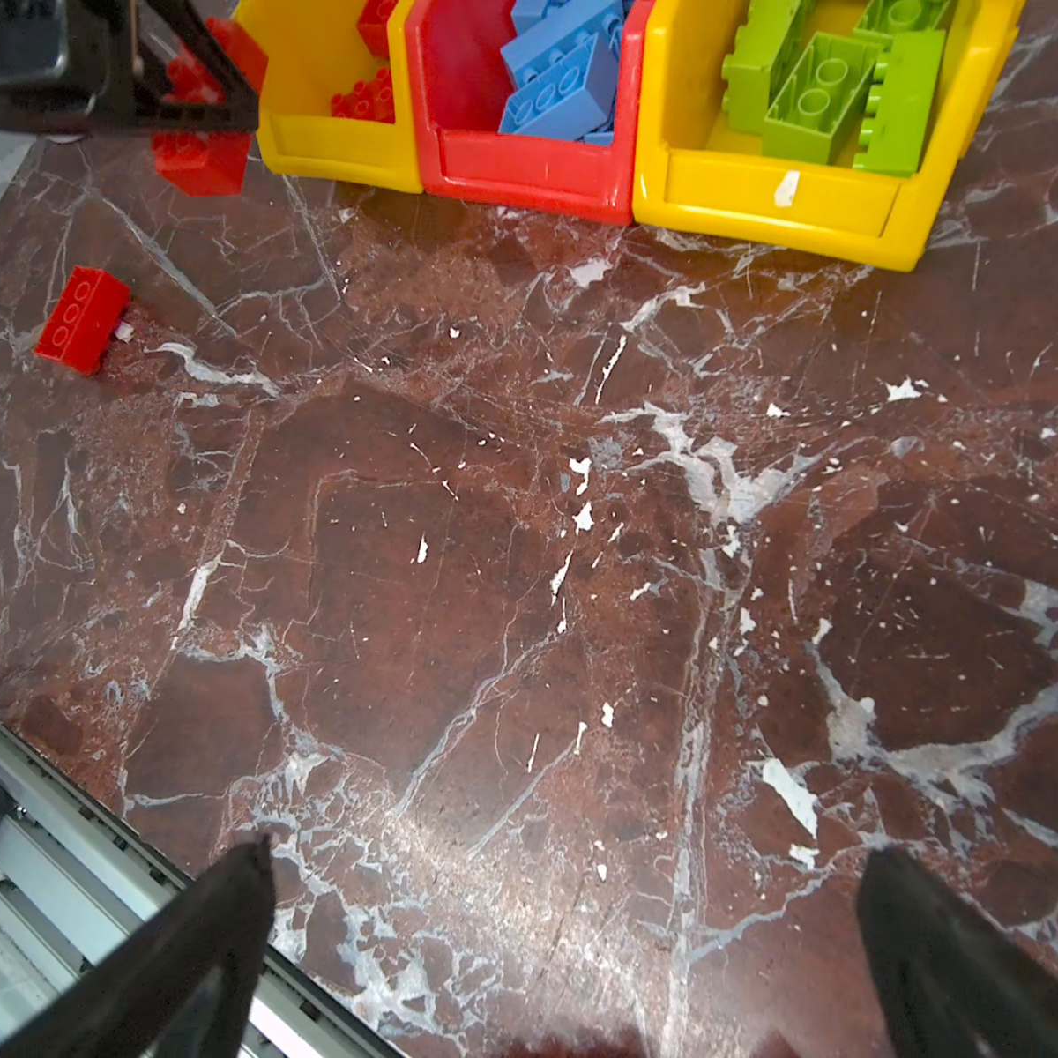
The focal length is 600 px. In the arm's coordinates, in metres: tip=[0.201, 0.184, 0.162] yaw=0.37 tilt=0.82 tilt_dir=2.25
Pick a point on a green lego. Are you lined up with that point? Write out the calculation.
Green lego: at (905, 75)
Going straight down, the gripper lands at: (673, 790)
Offset right in the image ≈ 0.115 m
Offset up in the image ≈ 0.261 m
Image right, in the arm's axes = (cos(yaw), sin(yaw)) = (cos(0.37), sin(0.37)) = (0.932, 0.362)
Image up, in the arm's axes = (-sin(yaw), cos(yaw)) = (-0.362, 0.932)
Move = offset right × image right + offset up × image up = 0.115 × (0.932, 0.362) + 0.261 × (-0.362, 0.932) = (0.013, 0.285) m
Goal = tip + move = (0.201, 0.184) + (0.013, 0.285) = (0.214, 0.469) m
Distance to move = √(0.013² + 0.285²) = 0.285 m
Lined up (within 0.02 m)? 0.285 ≥ 0.02, so no
